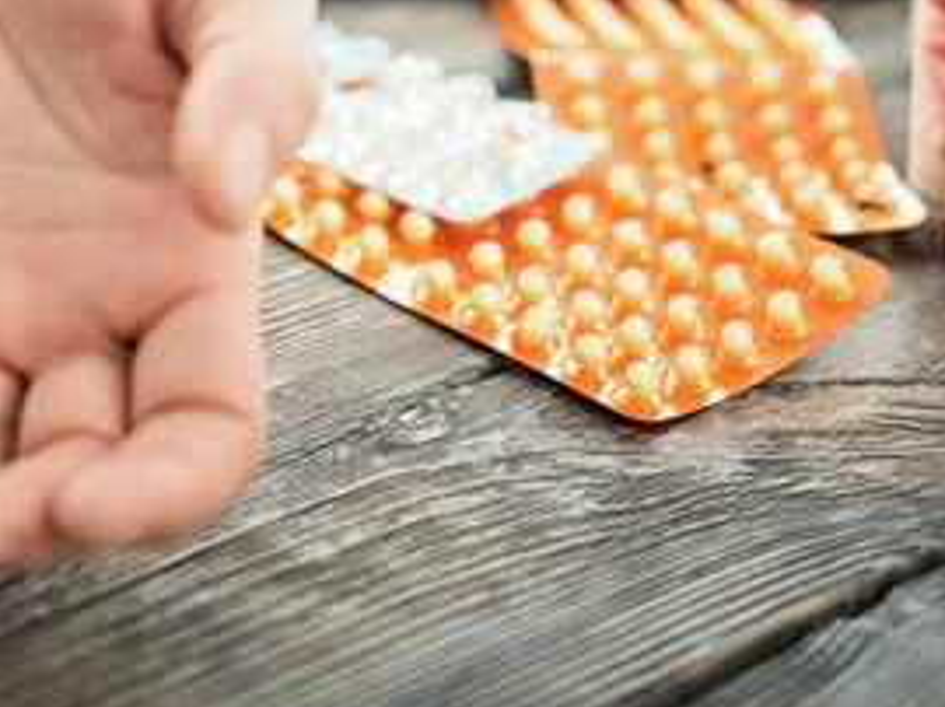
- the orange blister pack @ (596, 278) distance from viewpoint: 59.8 cm
